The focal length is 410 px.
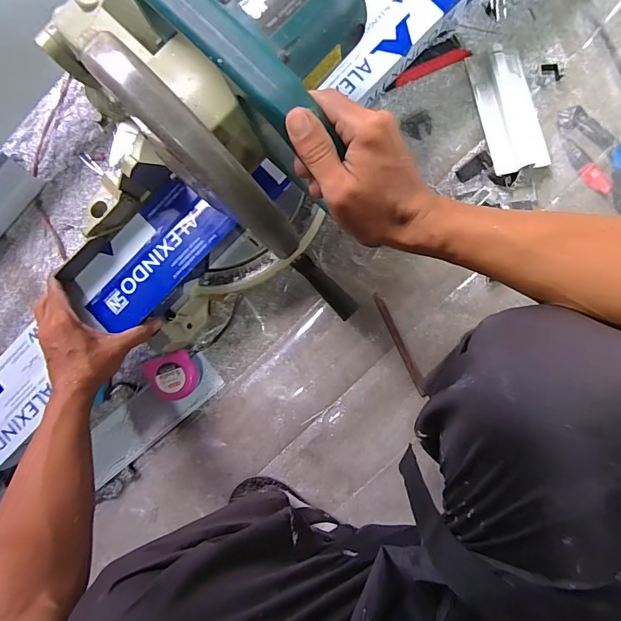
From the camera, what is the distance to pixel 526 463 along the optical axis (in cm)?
23.9

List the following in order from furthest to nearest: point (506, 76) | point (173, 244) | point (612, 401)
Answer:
1. point (506, 76)
2. point (173, 244)
3. point (612, 401)

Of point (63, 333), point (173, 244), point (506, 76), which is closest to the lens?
point (63, 333)

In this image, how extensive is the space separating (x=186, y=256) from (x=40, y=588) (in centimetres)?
34.4

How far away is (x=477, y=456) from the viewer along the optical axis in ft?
0.864

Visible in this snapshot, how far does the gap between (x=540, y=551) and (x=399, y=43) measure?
536mm

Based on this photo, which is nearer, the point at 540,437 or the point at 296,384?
the point at 540,437

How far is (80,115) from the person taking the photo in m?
0.652

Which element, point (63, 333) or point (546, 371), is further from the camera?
point (63, 333)

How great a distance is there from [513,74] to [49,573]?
781 millimetres

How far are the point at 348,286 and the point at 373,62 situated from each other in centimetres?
29.0

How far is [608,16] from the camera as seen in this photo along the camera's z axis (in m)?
0.589

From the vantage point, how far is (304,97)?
29.3cm

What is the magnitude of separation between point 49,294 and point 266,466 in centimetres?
36.9

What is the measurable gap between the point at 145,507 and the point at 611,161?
84.2 cm

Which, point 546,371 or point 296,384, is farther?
point 296,384

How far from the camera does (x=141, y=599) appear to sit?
0.877 feet

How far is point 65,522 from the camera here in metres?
0.358

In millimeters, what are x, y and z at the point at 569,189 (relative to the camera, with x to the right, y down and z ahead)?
(369, -172, 591)

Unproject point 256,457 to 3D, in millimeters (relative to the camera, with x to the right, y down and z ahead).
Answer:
(-80, 216, 611)

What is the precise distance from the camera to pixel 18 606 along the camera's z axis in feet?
0.969

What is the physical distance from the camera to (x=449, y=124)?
1.992 ft

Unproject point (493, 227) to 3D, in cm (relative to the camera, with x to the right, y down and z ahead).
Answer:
(12.7, -5.8, 28.9)
